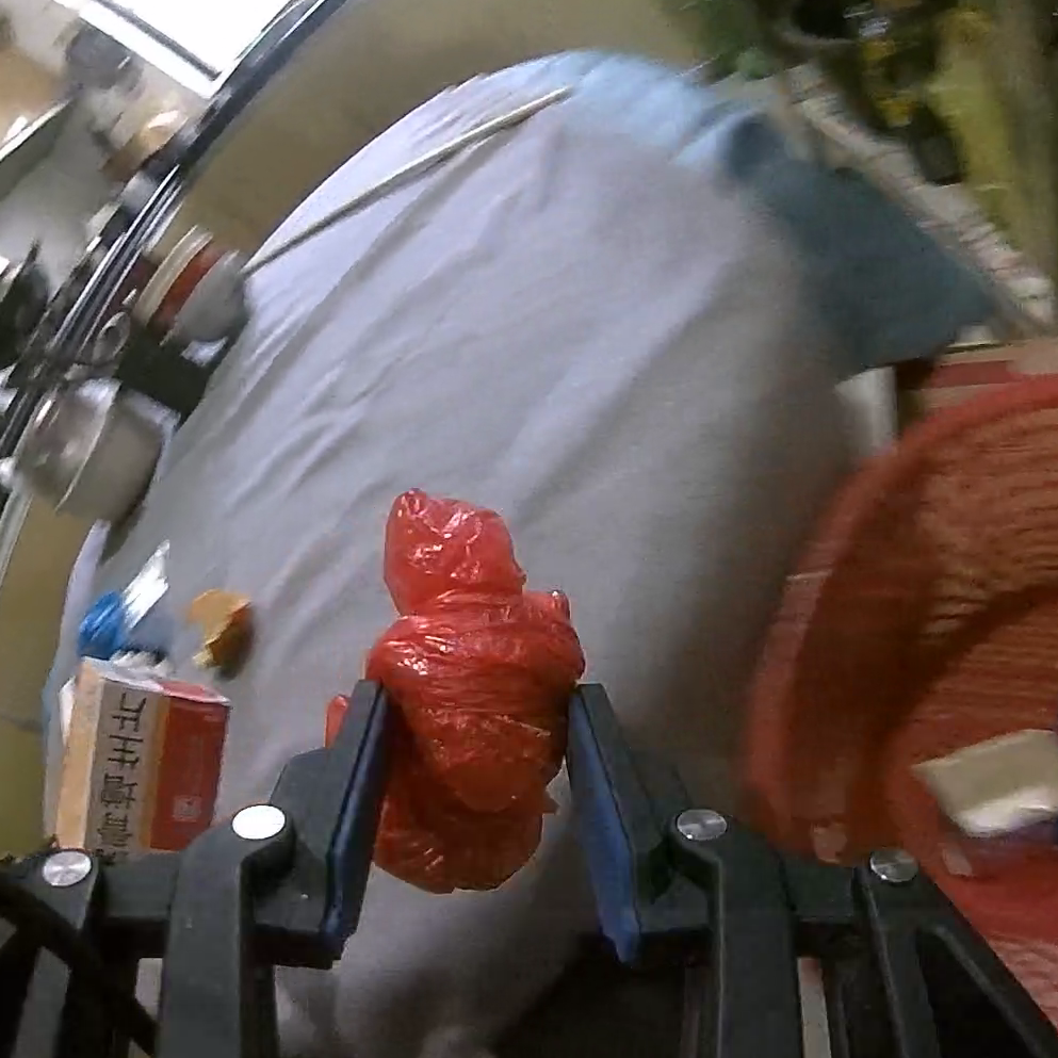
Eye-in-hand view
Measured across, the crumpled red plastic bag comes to 34 millimetres.
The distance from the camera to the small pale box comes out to 172 millimetres.
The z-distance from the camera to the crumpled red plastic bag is 106 millimetres.
